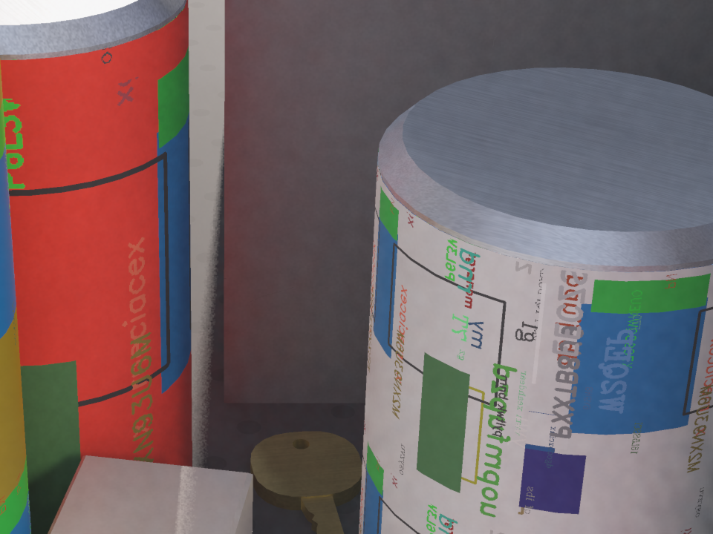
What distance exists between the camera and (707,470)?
30.0 centimetres

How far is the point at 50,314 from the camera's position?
13.11 inches

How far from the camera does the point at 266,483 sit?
0.390 meters

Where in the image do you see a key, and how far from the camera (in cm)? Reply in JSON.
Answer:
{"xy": [307, 475], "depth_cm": 39.3}

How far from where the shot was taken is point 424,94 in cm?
38.7

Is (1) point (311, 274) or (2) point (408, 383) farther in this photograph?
(1) point (311, 274)

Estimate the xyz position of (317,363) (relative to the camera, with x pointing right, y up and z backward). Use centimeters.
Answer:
(-0.9, -2.3, -42.0)

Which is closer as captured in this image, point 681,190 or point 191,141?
point 681,190

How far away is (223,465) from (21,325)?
0.275 ft

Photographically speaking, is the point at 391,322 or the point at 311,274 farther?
the point at 311,274

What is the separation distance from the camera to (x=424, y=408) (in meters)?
0.300

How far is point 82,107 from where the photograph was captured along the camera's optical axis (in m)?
0.315

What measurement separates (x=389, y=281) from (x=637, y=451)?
51mm

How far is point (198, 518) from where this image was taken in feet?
1.079

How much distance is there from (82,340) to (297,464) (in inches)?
3.04

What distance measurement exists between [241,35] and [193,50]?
0.244 metres

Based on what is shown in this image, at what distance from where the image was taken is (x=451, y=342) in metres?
0.290

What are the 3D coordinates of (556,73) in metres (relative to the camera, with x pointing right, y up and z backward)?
(0.038, 0.036, -0.329)
